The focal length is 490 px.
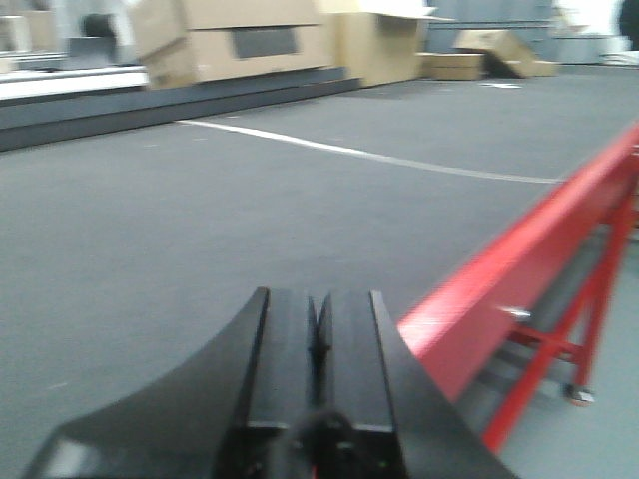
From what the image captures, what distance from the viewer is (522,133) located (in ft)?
3.189

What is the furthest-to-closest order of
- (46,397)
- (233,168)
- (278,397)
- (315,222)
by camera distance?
1. (233,168)
2. (315,222)
3. (46,397)
4. (278,397)

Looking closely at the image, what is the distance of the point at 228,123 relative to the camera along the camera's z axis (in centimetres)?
118.4

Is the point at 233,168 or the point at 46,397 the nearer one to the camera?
the point at 46,397

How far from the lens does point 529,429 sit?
126.6 cm

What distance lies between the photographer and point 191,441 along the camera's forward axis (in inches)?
2.42

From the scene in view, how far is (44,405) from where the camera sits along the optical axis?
0.968 feet

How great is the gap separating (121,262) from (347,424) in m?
0.458

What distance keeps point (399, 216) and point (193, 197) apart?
0.280 meters

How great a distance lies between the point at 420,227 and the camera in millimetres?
548

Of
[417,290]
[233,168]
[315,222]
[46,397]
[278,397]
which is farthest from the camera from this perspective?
[233,168]

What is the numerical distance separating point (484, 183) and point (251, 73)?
86.3 cm

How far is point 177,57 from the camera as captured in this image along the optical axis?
129.0 cm

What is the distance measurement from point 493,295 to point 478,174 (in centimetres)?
34.3

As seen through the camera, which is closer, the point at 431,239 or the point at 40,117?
the point at 431,239

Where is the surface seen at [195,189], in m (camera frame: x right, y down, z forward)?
(-0.164, -0.039, 0.706)

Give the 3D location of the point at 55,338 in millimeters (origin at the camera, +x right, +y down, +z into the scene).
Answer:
(-187, 90, 364)

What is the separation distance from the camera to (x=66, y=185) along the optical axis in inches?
29.71

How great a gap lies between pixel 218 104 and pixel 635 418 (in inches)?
53.40

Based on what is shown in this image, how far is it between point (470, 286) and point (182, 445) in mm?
387

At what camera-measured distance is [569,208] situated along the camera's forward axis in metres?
0.615

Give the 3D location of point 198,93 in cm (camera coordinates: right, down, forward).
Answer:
(-28.1, -31.0, 124.6)

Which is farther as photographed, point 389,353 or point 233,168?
point 233,168
